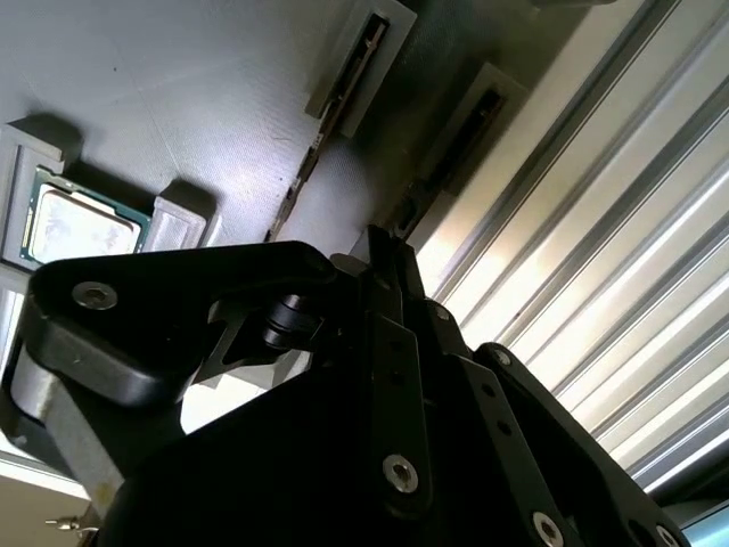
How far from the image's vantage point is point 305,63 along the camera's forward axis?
136 mm

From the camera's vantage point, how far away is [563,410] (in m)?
0.099

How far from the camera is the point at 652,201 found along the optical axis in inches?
6.54

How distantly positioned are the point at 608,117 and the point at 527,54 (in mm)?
38

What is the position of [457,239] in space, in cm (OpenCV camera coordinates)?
(3.6, -1.3, 17.3)

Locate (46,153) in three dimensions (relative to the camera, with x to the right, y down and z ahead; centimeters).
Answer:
(-9.9, -3.7, 13.9)

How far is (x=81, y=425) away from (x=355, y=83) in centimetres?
9.9

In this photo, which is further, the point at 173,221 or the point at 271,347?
the point at 173,221

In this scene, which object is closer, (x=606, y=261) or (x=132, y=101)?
(x=132, y=101)

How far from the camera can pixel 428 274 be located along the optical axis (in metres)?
0.181

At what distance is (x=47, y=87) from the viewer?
0.139 metres

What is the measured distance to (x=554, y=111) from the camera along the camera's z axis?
149mm

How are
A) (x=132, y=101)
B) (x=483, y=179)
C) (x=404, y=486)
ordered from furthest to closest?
(x=483, y=179) > (x=132, y=101) > (x=404, y=486)

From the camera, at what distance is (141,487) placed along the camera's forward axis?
5.5 centimetres

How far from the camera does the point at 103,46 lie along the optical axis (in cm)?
13.3

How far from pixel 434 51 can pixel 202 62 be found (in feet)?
0.231

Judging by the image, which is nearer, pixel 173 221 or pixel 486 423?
pixel 486 423

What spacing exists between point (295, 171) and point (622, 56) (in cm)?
11.1

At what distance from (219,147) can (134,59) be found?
34mm

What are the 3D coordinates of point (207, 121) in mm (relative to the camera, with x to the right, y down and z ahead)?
(-50, -49, 145)

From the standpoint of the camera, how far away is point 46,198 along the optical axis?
14.4 cm

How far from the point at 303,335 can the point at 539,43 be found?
4.43 inches

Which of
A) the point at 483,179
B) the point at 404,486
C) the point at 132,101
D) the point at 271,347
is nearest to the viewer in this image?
the point at 404,486
